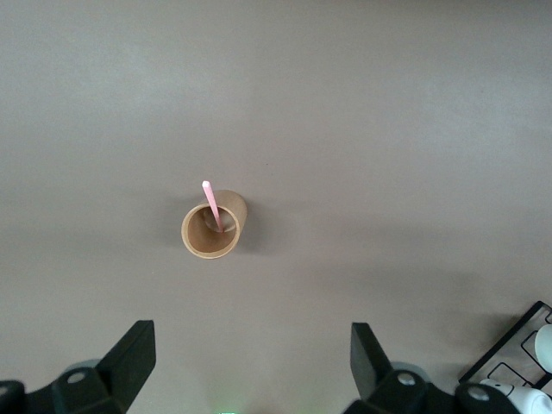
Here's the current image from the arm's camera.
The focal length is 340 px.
**Question:** How far is the pale-pink chopstick from where the fingertips are (cm)? Roughly is fine. Write numbers in words.
**Answer:** Twenty-three centimetres.

**Question:** I need the distance between the fingertips and the tan cup. (in cm) Roughly is fine. Write numbers in words.
**Answer:** Thirty-seven centimetres.

